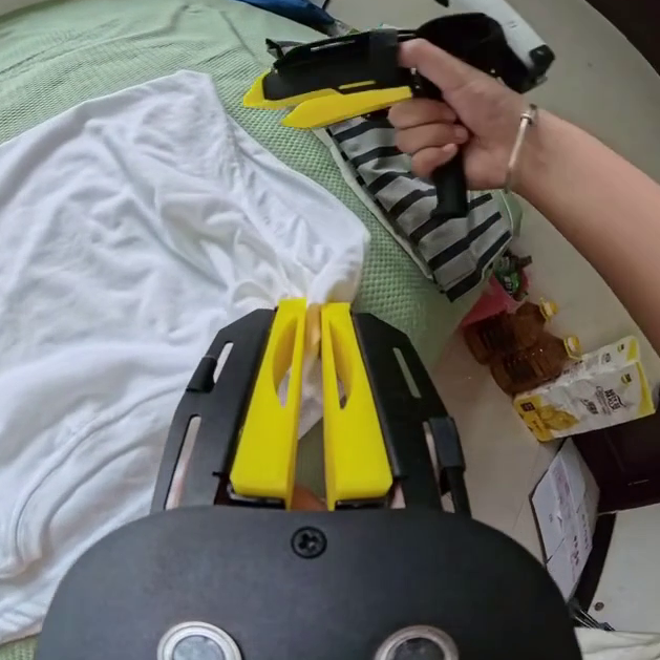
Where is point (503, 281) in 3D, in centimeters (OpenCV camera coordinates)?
(56.4, -15.1, 85.4)

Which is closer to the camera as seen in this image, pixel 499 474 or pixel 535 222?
pixel 535 222

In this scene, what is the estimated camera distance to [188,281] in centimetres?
20.7

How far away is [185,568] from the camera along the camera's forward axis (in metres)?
0.040

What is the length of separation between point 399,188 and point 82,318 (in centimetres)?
33.2

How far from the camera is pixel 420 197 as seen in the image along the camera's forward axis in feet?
1.001

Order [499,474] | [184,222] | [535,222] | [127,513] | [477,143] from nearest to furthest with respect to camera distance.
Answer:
1. [127,513]
2. [477,143]
3. [184,222]
4. [535,222]
5. [499,474]

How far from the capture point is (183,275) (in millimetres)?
207

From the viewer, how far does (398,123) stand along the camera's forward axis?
0.563 ft

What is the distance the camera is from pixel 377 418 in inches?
3.12

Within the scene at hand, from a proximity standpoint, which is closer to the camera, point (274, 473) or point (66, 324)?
point (274, 473)

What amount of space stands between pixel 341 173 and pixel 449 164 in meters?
0.188

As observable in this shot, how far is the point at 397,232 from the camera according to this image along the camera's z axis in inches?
13.22

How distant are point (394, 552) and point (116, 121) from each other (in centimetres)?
40.0

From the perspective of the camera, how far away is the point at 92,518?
125 mm

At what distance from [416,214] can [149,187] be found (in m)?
0.268

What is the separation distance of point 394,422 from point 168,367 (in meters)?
0.165

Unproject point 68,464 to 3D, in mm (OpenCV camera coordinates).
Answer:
(-167, 89, 130)

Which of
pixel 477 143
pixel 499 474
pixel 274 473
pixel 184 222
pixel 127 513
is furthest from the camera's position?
pixel 499 474

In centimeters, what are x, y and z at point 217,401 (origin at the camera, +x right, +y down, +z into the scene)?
(-3.2, 2.0, 7.8)

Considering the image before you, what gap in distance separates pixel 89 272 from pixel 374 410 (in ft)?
0.747

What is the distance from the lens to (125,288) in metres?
0.186

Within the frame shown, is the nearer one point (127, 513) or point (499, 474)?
point (127, 513)
